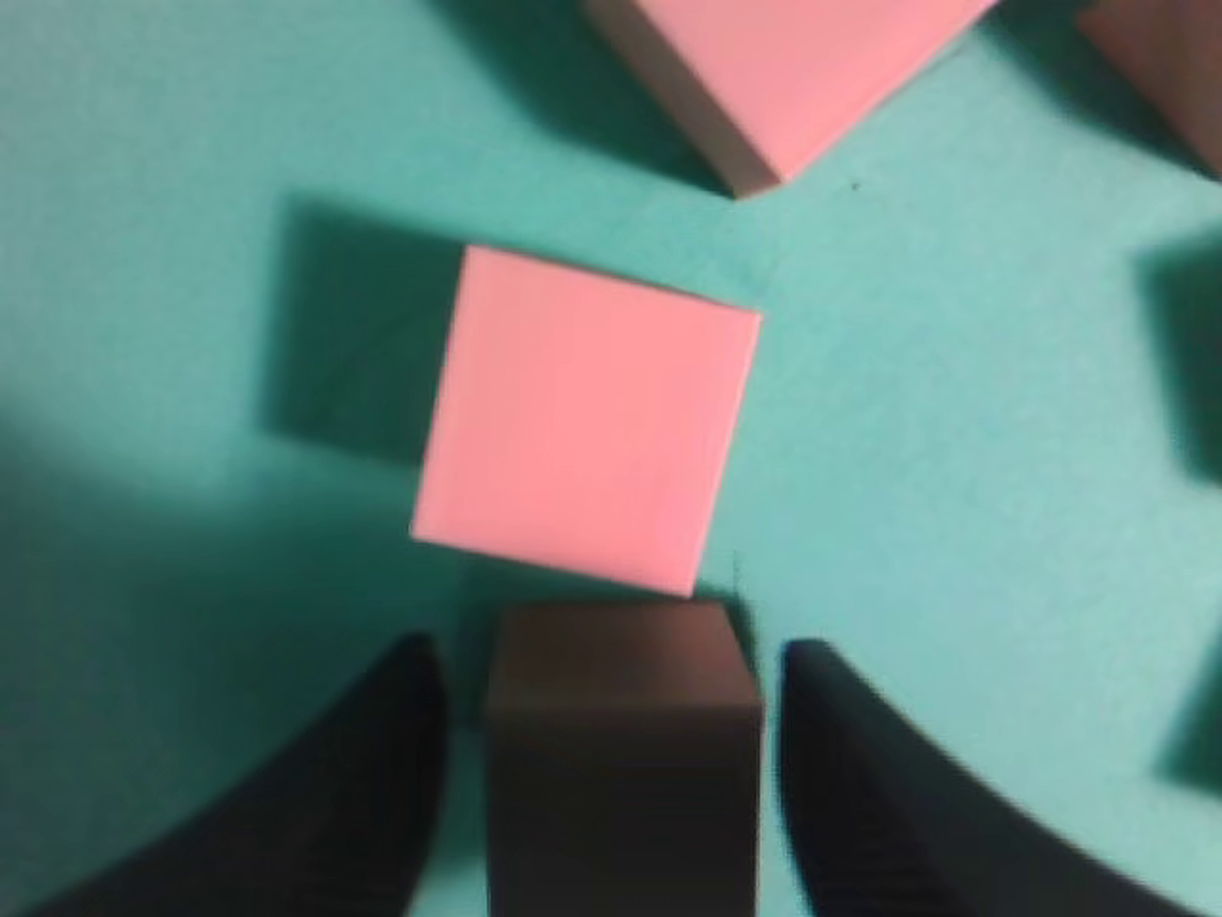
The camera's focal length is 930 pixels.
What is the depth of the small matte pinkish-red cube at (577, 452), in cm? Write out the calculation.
Physical size ≈ 3.0 cm
Edges: (553, 566), (614, 280)
Apparent size = √((614 - 553)² + (566 - 280)²) = 292 px
Distance from the camera = focal length · physical size / apparent size = 930 · 3.0 / 292 = 9.6 cm
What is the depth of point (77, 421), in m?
0.121
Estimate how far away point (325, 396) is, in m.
0.122
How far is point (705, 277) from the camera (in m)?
0.121
